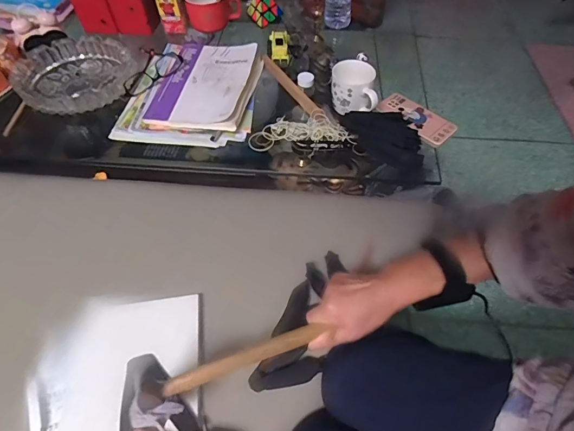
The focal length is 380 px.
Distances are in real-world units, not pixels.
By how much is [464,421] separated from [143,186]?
673 mm

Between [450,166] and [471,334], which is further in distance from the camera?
[450,166]

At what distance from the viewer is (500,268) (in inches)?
14.41

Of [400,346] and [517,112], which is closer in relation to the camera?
[400,346]

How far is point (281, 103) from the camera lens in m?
1.276

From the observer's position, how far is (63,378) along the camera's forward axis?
0.531 m

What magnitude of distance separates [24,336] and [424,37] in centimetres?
197.6

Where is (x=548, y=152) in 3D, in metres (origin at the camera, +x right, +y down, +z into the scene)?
(0.954, -0.229, 1.296)

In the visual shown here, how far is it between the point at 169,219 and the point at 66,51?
1.458ft

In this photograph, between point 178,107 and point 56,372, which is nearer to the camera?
point 56,372

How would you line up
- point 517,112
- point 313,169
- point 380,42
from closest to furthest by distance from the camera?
point 313,169, point 517,112, point 380,42

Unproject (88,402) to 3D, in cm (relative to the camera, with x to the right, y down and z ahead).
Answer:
(-25.2, 23.9, 51.1)

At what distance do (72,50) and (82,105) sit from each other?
214 millimetres

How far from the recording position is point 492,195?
117.1 centimetres

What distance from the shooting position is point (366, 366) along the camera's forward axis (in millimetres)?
492

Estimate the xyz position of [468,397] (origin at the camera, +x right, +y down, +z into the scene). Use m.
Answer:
(0.217, 0.217, 0.434)

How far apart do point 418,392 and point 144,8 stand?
3.235 feet

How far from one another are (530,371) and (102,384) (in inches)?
21.42

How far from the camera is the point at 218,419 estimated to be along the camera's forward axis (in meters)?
0.486

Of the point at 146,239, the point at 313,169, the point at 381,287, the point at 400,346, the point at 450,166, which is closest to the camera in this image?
the point at 381,287

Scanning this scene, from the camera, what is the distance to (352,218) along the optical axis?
2.136ft

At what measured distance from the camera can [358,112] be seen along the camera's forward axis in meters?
0.707

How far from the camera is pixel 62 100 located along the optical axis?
28.93 inches
